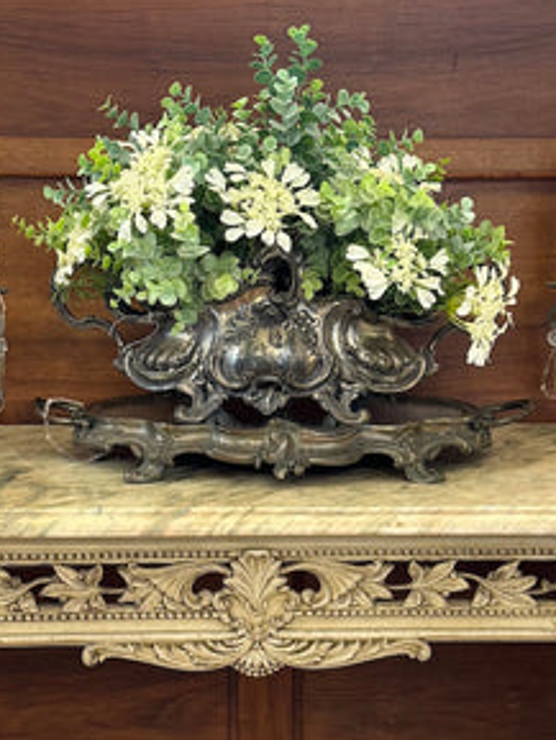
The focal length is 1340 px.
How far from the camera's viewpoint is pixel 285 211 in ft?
4.57

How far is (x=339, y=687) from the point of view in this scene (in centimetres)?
182

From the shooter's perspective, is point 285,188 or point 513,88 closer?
point 285,188

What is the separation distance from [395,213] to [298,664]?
482 millimetres

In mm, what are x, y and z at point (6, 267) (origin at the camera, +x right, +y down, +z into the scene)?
(-344, -129, 1706)

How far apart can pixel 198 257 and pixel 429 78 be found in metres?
0.44

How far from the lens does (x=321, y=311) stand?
57.8 inches

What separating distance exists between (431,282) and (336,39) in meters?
0.40

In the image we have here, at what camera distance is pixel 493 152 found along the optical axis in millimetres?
1691

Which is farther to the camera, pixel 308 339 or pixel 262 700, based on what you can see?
pixel 262 700

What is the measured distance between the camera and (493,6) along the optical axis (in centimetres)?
167

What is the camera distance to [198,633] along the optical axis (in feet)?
4.57

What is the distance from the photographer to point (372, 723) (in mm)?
1825

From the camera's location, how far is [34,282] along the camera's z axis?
5.62ft

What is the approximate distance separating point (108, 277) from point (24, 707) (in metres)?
0.64

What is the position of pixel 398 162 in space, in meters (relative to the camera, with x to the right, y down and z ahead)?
(0.13, -0.22, 1.45)

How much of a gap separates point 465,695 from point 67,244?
837 mm

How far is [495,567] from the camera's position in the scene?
4.70 ft

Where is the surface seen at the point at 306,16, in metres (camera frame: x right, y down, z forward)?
(0.03, -0.43, 1.66)

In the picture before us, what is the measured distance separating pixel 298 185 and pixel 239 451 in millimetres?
288
